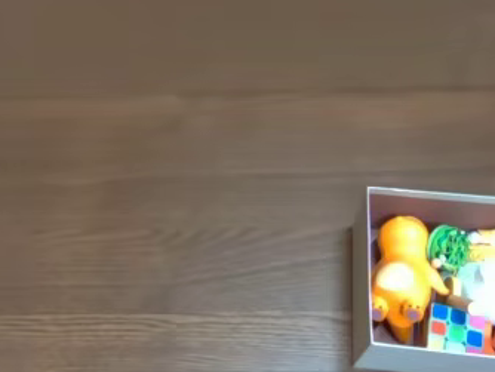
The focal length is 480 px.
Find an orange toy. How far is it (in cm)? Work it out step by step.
Pixel: (406, 277)
Edge pixels: (410, 217), (410, 334)
Span in the image = 334 - 217 = 117 px
Real span ≈ 13.8 cm
Distance = focal length * real span / span in the image = 480 * 13.8 / 117 = 56.6 cm
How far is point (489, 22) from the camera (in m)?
0.66
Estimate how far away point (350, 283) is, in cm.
60.7
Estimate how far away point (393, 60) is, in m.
0.72
